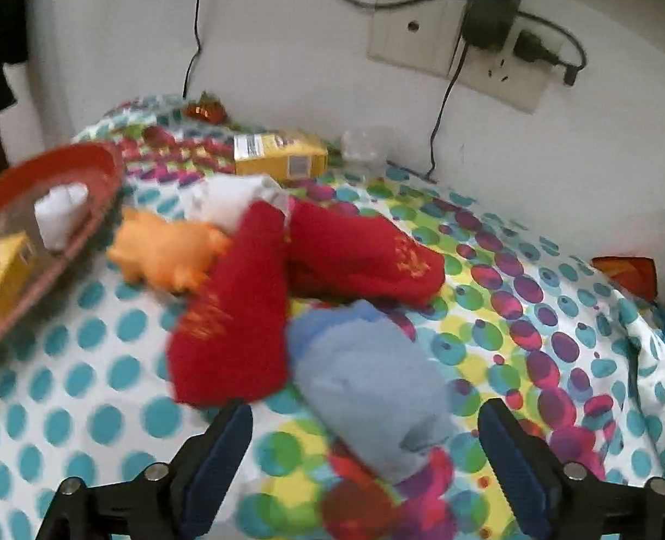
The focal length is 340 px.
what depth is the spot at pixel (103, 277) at 21.3 centimeters
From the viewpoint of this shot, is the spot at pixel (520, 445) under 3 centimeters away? no
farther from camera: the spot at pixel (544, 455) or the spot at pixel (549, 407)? the spot at pixel (549, 407)
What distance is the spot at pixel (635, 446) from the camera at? 14.2 centimeters
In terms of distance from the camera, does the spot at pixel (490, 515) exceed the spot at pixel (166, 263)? no
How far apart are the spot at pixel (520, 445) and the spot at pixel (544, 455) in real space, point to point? 0.8 centimeters
